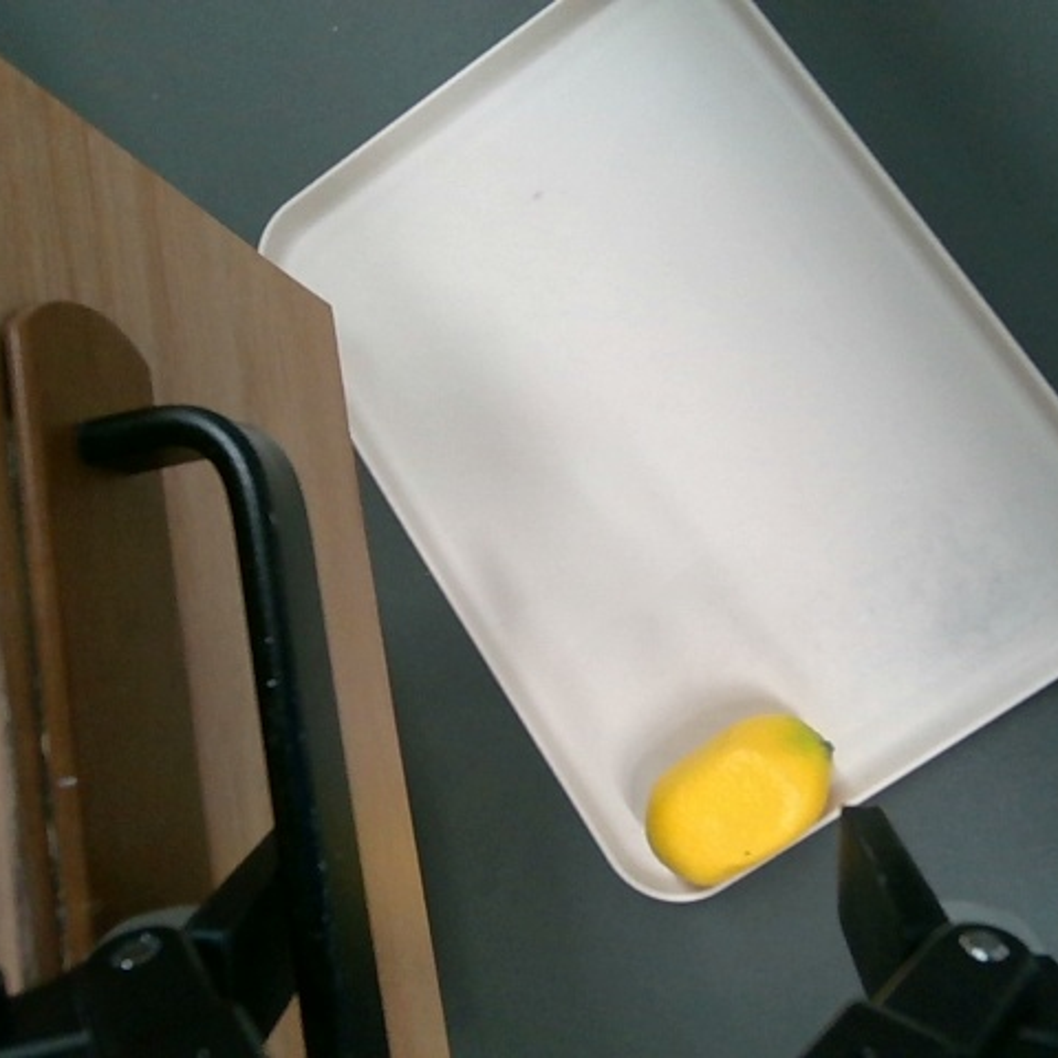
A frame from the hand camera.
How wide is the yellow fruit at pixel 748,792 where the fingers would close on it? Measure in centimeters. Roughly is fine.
Approx. 5 cm
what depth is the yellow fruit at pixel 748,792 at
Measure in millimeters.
Approx. 329 mm
